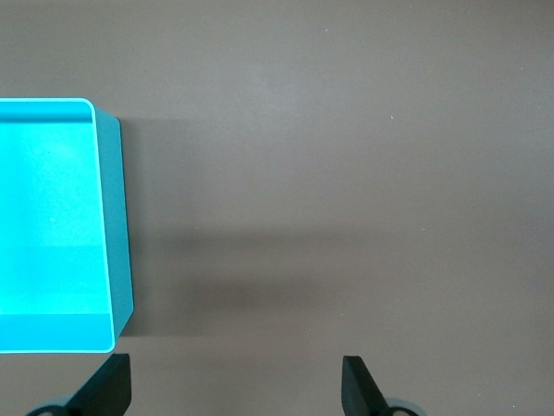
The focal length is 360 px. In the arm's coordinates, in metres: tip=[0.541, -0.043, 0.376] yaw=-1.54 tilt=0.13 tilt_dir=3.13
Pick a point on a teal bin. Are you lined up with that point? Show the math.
Teal bin: pixel (118, 232)
Spot straight below the gripper: (255, 212)
Offset right in the picture ≈ -0.191 m
Offset up in the picture ≈ -0.014 m
Picture right, in the arm's axes = (cos(yaw), sin(yaw)) = (cos(-1.54), sin(-1.54)) = (0.031, -1.000)
Picture up, in the arm's axes = (-sin(yaw), cos(yaw)) = (1.000, 0.031)
Move = offset right × picture right + offset up × picture up = -0.191 × (0.031, -1.000) + (-0.014) × (1.000, 0.031) = (-0.020, 0.191) m
Goal = tip + move = (0.541, -0.043) + (-0.020, 0.191) = (0.521, 0.148) m
Distance to move = √((-0.020)² + 0.191²) = 0.192 m
Lined up (within 0.02 m)? 0.192 ≥ 0.02, so no
